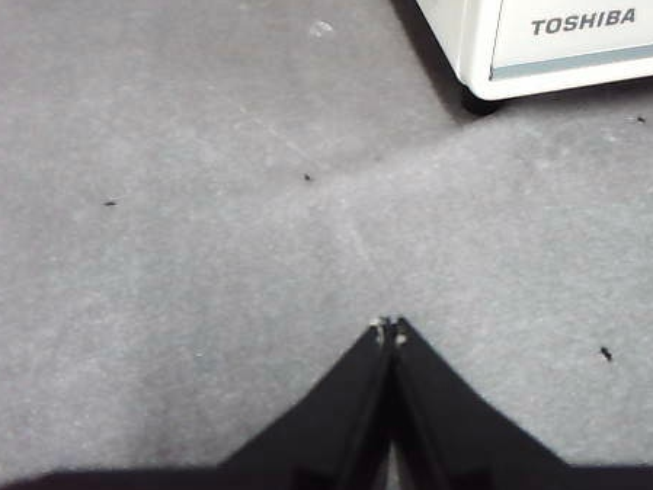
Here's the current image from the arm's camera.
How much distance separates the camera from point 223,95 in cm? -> ~29.0 cm.
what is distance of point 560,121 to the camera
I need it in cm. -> ~27.1 cm.
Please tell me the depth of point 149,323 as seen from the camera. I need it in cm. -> ~21.6 cm.
